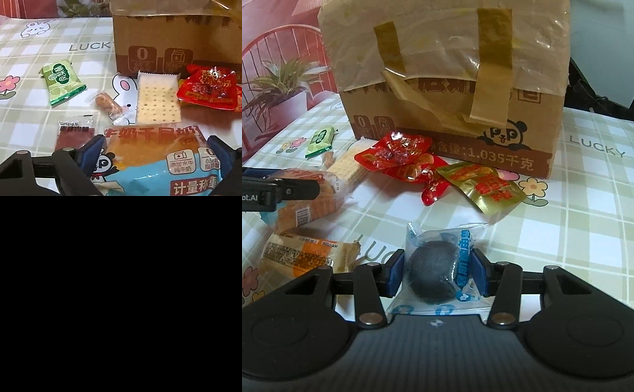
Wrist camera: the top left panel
**Can you tell how far the point at (72, 74) is from the camera, in metres? Roughly is fine. Leave out the unit.**
0.28

**Depth comparison between the checked bunny-and-flower oilcloth at (5, 56) and the point at (16, 141): which is farther?**
checked bunny-and-flower oilcloth at (5, 56)

**what depth is the point at (199, 5) at
[metres] Roughly is fine. Leave out the unit.**
0.19

